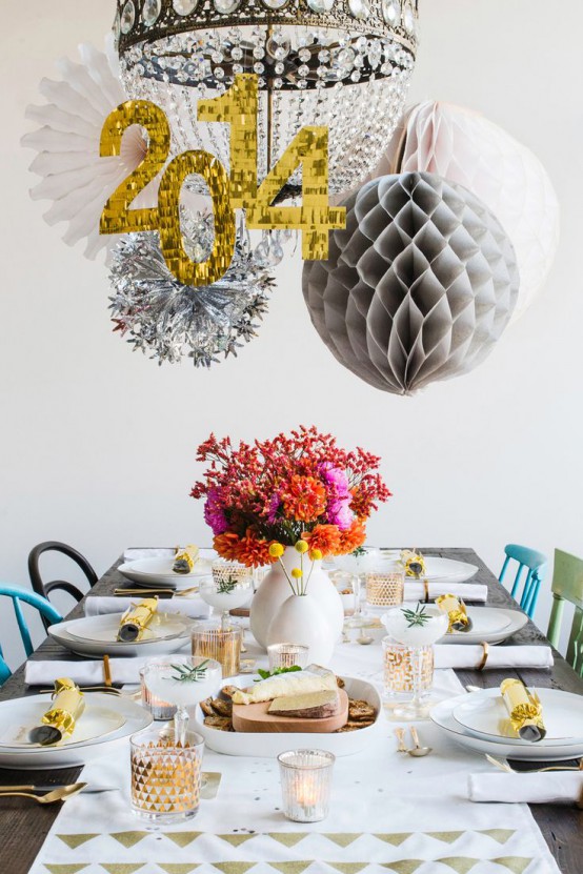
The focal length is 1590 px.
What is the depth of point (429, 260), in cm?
213.7
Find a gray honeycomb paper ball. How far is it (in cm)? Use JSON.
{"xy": [414, 282], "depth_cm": 212.3}
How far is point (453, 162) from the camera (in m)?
2.317
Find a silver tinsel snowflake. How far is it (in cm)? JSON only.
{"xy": [185, 305], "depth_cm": 252.9}
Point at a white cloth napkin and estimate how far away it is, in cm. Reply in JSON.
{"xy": [83, 671], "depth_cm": 292.2}
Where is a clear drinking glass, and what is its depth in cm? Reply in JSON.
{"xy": [417, 647], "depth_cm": 279.2}
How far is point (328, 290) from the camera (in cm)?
219.7
